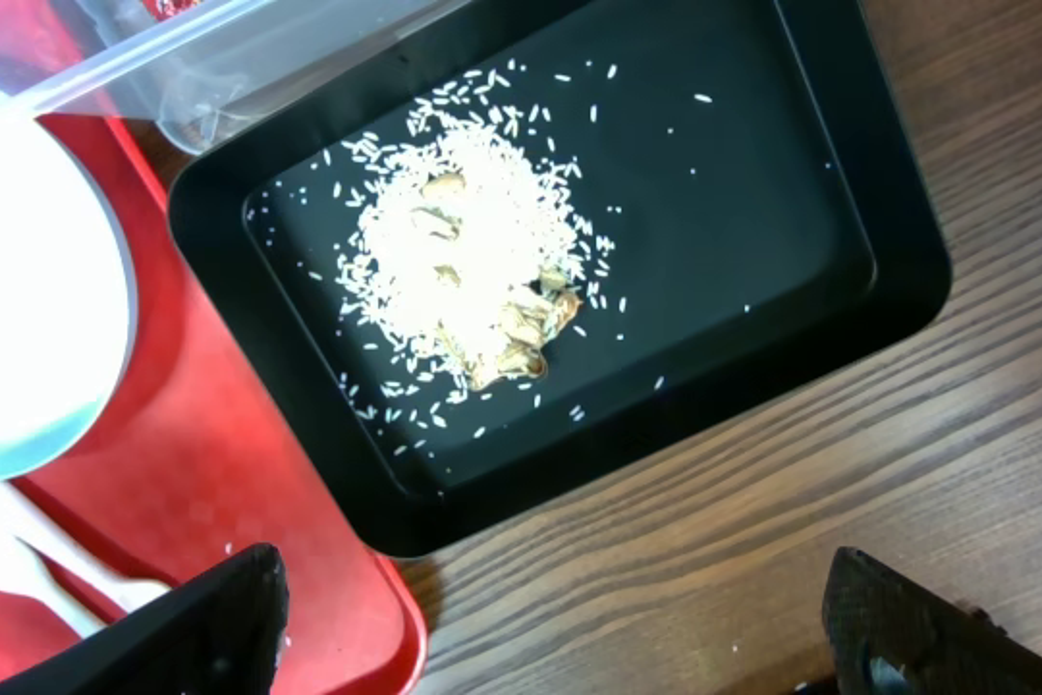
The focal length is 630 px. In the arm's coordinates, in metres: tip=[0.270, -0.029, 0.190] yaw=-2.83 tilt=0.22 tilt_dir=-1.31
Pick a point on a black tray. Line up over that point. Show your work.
Black tray: pixel (780, 261)
Spot straight below the gripper: (551, 336)
Gap right in the picture ≈ 0.102 m
Gap up in the picture ≈ 0.032 m
Picture right, in the arm's axes = (cos(yaw), sin(yaw)) = (cos(-2.83), sin(-2.83)) = (-0.952, -0.307)
Picture up, in the arm's axes = (-sin(yaw), cos(yaw)) = (0.307, -0.952)
Move = gap right × picture right + gap up × picture up = 0.102 × (-0.952, -0.307) + 0.032 × (0.307, -0.952) = (-0.087, -0.062) m
Target = tip + move = (0.270, -0.029) + (-0.087, -0.062) = (0.183, -0.091) m
Length of the move = √((-0.087)² + (-0.062)²) = 0.107 m
Already lined up (within 0.02 m)? 0.107 ≥ 0.02, so no
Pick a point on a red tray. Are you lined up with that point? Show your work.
Red tray: pixel (184, 483)
Spot straight below the gripper: (551, 336)
Gap right in the picture ≈ -0.181 m
Gap up in the picture ≈ -0.076 m
Picture right, in the arm's axes = (cos(yaw), sin(yaw)) = (cos(-2.83), sin(-2.83)) = (-0.952, -0.307)
Picture up, in the arm's axes = (-sin(yaw), cos(yaw)) = (0.307, -0.952)
Move = gap right × picture right + gap up × picture up = -0.181 × (-0.952, -0.307) + (-0.076) × (0.307, -0.952) = (0.149, 0.128) m
Target = tip + move = (0.270, -0.029) + (0.149, 0.128) = (0.419, 0.099) m
Length of the move = √(0.149² + 0.128²) = 0.196 m
Lined up (within 0.02 m)? 0.196 ≥ 0.02, so no
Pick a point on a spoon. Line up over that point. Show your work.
Spoon: pixel (4, 562)
Spot straight below the gripper: (551, 336)
Gap right in the picture ≈ -0.278 m
Gap up in the picture ≈ -0.120 m
Picture right, in the arm's axes = (cos(yaw), sin(yaw)) = (cos(-2.83), sin(-2.83)) = (-0.952, -0.307)
Picture up, in the arm's axes = (-sin(yaw), cos(yaw)) = (0.307, -0.952)
Move = gap right × picture right + gap up × picture up = -0.278 × (-0.952, -0.307) + (-0.120) × (0.307, -0.952) = (0.228, 0.200) m
Target = tip + move = (0.270, -0.029) + (0.228, 0.200) = (0.498, 0.171) m
Length of the move = √(0.228² + 0.200²) = 0.303 m
Already lined up (within 0.02 m)? 0.303 ≥ 0.02, so no
